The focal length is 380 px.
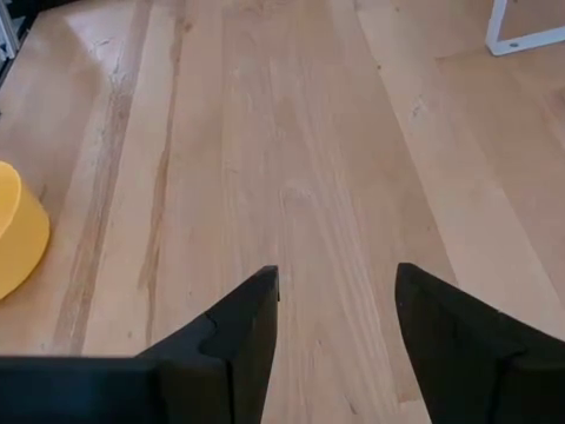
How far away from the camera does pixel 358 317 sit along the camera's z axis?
214 mm

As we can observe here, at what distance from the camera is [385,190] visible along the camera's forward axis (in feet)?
0.839

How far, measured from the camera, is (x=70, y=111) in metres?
0.402

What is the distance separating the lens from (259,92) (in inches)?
13.55

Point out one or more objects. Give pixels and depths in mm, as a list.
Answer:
- worktop (307, 153): 291 mm

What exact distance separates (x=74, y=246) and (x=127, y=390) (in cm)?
29.8

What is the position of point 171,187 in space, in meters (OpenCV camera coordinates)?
(-0.088, -0.019, 0.306)

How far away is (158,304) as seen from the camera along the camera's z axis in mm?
251

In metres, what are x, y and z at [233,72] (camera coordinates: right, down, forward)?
(-0.047, -0.135, 0.371)

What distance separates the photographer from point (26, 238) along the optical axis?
0.278 meters

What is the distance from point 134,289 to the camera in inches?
10.31

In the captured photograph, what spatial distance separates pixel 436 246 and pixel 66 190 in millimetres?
302

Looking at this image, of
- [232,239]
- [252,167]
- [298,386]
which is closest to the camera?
[298,386]

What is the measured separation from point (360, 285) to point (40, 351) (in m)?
0.212

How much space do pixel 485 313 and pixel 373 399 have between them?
0.140m

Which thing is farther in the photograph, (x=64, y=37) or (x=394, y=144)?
(x=64, y=37)

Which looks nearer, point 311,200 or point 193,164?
point 311,200

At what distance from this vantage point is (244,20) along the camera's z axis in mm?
419
